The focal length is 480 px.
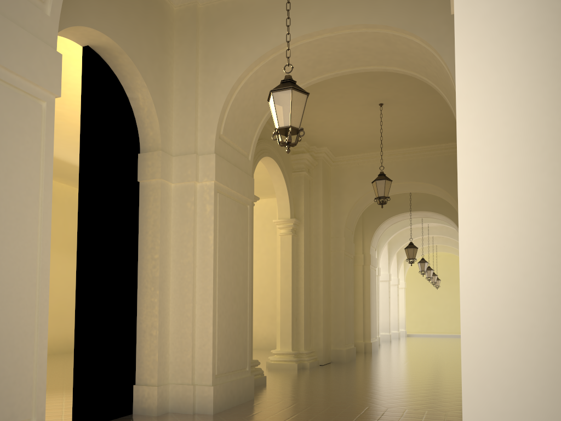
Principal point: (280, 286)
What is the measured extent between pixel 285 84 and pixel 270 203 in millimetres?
16149

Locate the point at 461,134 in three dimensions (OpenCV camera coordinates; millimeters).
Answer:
(713, -602, 1896)

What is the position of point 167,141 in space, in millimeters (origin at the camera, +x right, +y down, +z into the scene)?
(-1771, -2295, 7549)

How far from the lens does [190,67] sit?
763cm

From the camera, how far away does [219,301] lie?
757 cm

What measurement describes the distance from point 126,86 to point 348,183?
9433 millimetres

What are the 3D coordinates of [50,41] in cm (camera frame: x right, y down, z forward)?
(-218, -232, 454)

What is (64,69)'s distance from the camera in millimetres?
10206

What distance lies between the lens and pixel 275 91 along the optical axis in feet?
17.2

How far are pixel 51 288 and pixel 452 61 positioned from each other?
16.7 meters

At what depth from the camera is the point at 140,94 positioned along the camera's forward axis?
718cm

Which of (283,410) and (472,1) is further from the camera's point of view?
(283,410)

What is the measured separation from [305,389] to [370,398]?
1513mm

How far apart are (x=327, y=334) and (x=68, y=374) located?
7398 millimetres

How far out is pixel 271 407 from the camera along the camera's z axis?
25.7ft

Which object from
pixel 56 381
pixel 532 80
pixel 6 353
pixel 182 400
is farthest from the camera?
pixel 56 381

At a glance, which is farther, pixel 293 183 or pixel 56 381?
pixel 293 183

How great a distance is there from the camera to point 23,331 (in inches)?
165

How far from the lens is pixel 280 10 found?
7.22 metres

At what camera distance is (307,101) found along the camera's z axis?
11443 millimetres

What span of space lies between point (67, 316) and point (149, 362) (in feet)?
44.4

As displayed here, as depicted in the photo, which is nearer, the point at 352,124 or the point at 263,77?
the point at 263,77

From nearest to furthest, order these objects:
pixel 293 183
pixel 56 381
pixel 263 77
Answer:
pixel 263 77 → pixel 56 381 → pixel 293 183
